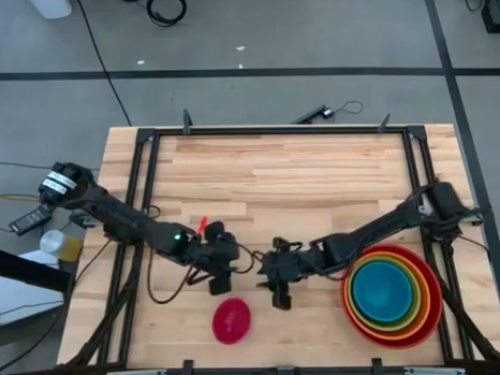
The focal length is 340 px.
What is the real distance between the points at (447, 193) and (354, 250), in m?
0.221
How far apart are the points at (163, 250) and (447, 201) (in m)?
0.597
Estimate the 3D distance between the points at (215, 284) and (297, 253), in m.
0.259
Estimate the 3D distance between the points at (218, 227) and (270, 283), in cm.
20.4
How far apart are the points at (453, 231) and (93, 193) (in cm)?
85.3
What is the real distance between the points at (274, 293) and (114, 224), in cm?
44.2
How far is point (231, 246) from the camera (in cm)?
84.8
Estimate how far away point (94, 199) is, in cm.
66.6
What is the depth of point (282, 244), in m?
0.886
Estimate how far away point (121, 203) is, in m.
0.698
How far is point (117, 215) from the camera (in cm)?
69.1
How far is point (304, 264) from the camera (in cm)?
73.0
